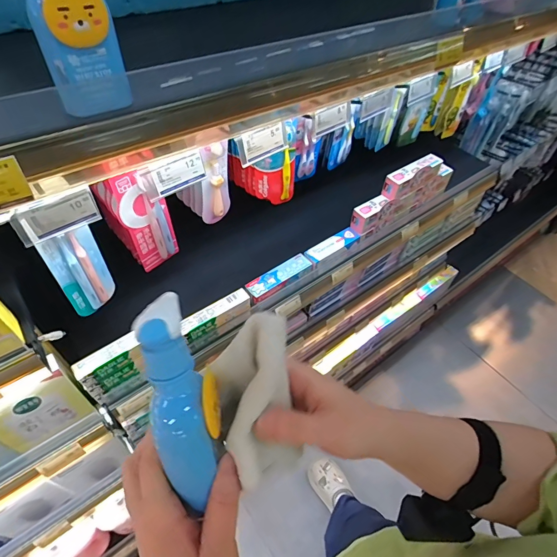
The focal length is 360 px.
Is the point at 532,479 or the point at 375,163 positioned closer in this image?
the point at 532,479

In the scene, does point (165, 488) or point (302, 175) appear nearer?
point (165, 488)

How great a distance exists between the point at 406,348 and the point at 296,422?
5.649 ft

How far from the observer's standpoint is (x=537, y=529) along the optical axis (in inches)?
11.88

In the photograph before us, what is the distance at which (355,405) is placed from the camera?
0.287 m

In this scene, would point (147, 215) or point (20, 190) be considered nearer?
point (20, 190)

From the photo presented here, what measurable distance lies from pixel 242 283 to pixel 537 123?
1.824 m

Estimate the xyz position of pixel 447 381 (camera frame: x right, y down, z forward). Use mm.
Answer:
(839, 512, 1805)

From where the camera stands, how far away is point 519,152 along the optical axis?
5.177 ft

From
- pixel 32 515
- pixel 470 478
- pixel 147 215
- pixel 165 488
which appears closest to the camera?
pixel 165 488

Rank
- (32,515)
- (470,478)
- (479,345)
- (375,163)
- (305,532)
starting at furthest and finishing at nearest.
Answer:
(479,345)
(305,532)
(375,163)
(32,515)
(470,478)

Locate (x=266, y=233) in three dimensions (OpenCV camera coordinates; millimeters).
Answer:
(-29, -112, 900)

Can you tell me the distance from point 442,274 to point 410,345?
0.441 metres

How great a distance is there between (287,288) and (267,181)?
0.741ft

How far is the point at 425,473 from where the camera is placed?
12.33 inches

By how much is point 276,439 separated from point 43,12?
13.62 inches

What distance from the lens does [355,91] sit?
2.048 feet

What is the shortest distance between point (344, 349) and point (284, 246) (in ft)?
1.871

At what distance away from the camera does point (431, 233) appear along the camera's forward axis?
1.146 meters

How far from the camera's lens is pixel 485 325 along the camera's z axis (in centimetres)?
209.4

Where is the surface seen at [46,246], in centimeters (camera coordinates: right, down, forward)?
(-30.1, -4.1, 47.2)

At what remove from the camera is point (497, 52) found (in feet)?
2.549

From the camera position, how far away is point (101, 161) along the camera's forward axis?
50.6cm
